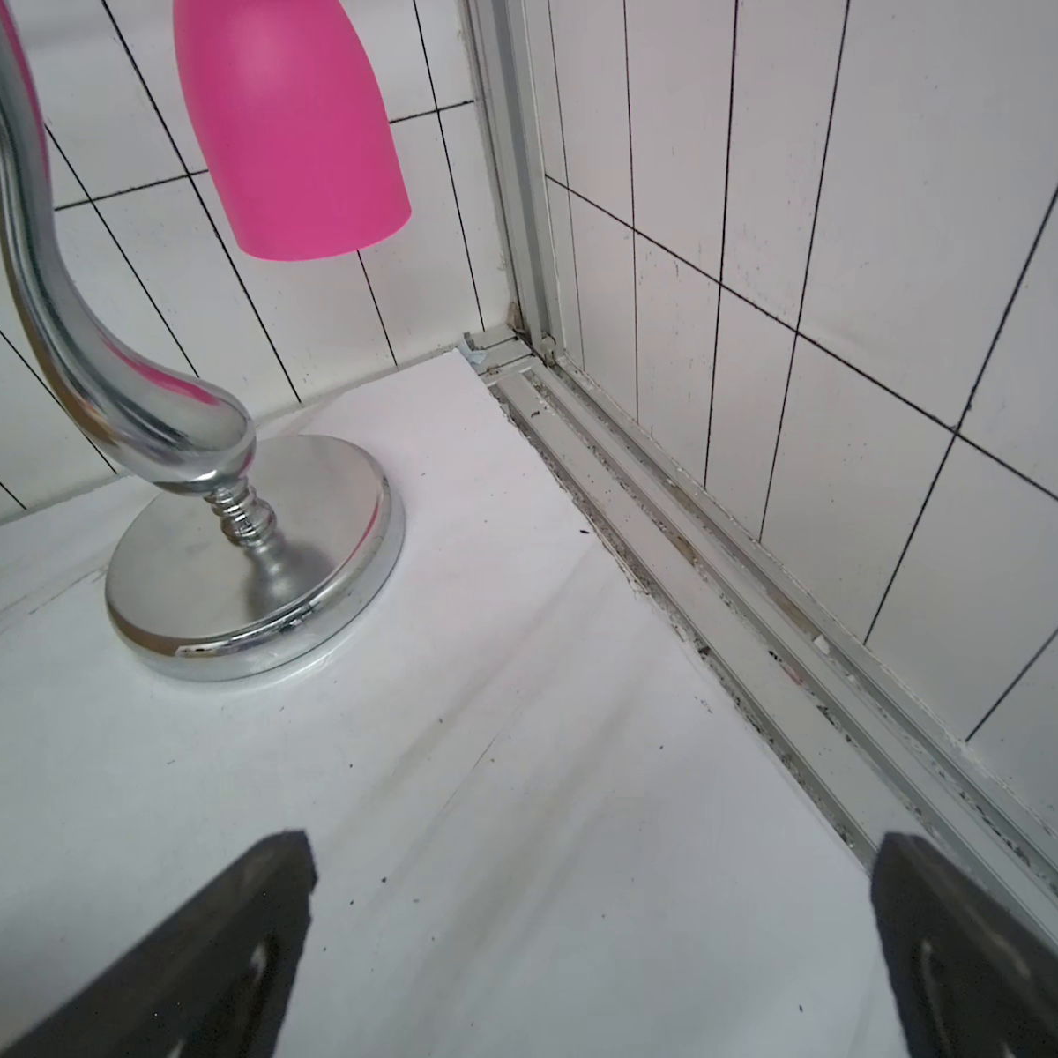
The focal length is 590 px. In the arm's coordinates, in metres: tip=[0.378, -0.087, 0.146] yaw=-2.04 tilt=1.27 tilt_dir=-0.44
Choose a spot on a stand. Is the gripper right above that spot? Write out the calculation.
Stand: pixel (254, 560)
Spot straight below the gripper: (635, 1024)
Offset right in the picture ≈ -0.185 m
Offset up in the picture ≈ 0.171 m
Picture right, in the arm's axes = (cos(yaw), sin(yaw)) = (cos(-2.04), sin(-2.04)) = (-0.452, -0.892)
Picture up, in the arm's axes = (-sin(yaw), cos(yaw)) = (0.892, -0.452)
Move = offset right × picture right + offset up × picture up = -0.185 × (-0.452, -0.892) + 0.171 × (0.892, -0.452) = (0.236, 0.088) m
Goal = tip + move = (0.378, -0.087) + (0.236, 0.088) = (0.614, 0.001) m
Distance to move = √(0.236² + 0.088²) = 0.252 m
Lined up (within 0.02 m)? 0.252 ≥ 0.02, so no
